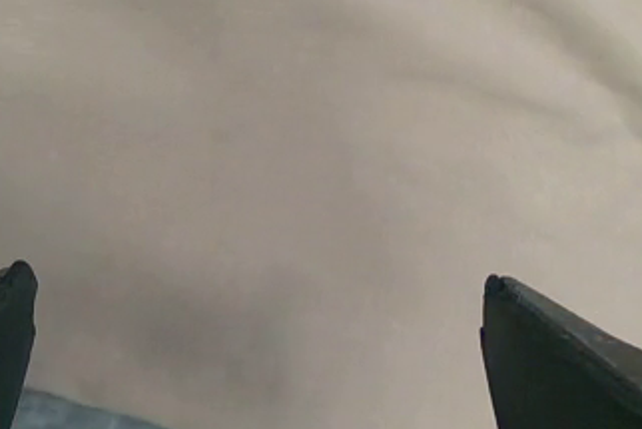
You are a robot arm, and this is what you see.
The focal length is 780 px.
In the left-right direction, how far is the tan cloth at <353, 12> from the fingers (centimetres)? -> It's 2.5 cm to the right.
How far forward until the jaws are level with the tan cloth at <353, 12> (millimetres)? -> Estimated 117 mm.
